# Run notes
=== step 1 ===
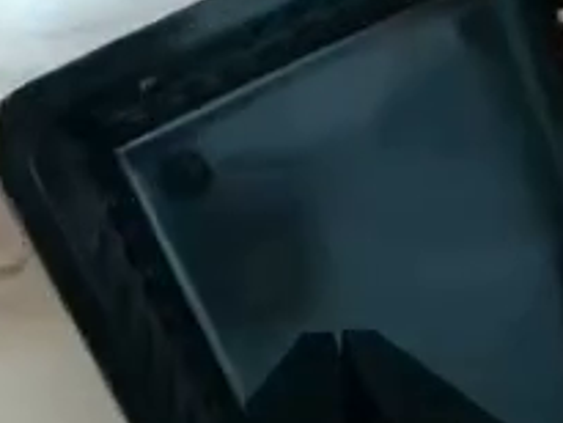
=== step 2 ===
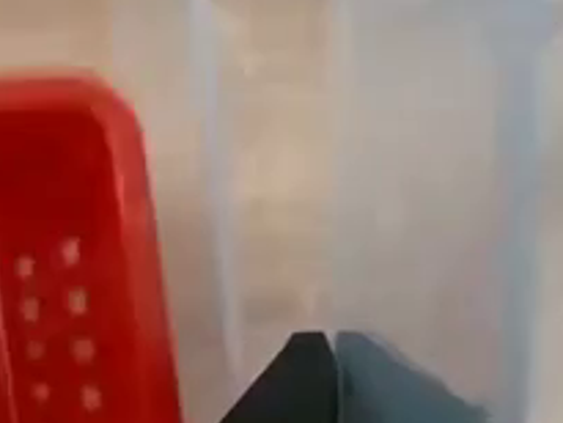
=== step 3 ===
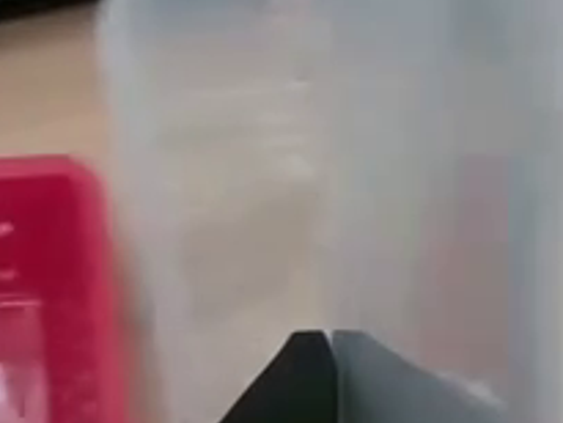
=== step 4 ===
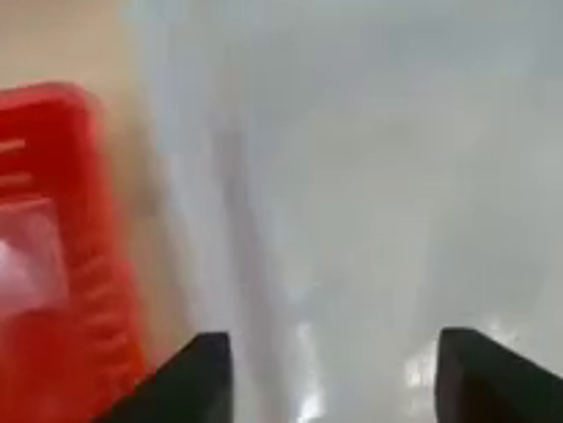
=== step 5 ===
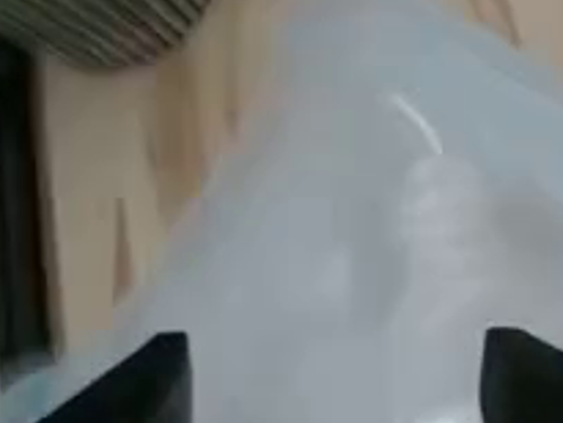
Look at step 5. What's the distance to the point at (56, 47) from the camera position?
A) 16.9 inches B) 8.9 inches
A
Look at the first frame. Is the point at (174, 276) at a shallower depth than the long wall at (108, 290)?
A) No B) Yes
A
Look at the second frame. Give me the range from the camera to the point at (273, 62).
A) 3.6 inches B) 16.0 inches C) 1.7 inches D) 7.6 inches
D
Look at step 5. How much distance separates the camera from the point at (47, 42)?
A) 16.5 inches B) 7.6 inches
A
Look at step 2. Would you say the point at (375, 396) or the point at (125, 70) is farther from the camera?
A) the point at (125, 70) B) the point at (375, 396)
A
